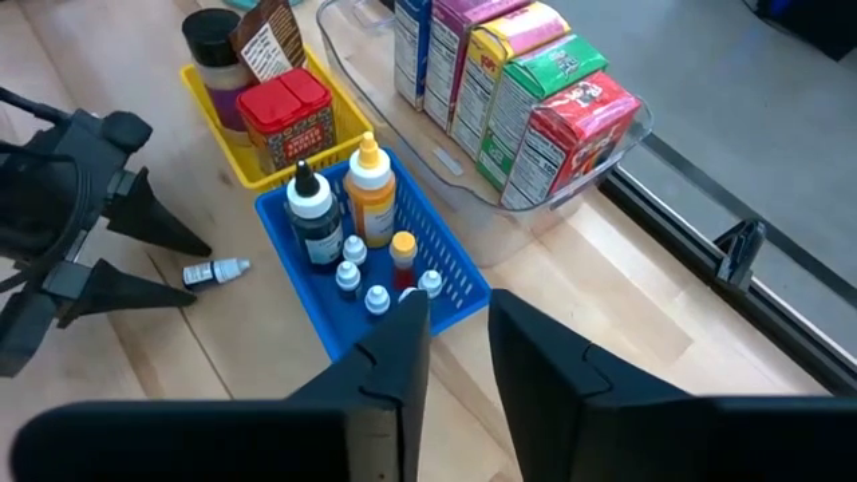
How wide is the orange-tipped bottle at (370, 178), so I know how far to open the claw?
[A] 2 centimeters
[B] 1 centimeter
[C] 3 centimeters
Answer: [C]
Along the viewing direction, how far away is the orange-tipped bottle at (370, 178)?
[A] 29 centimeters
[B] 60 centimeters
[C] 125 centimeters
Answer: [A]
Find the real distance, not the image one, between the blue basket at (340, 319) and the brown packet at (265, 40).
[A] 14 centimeters
[B] 5 centimeters
[C] 23 centimeters
[D] 8 centimeters
Answer: [C]
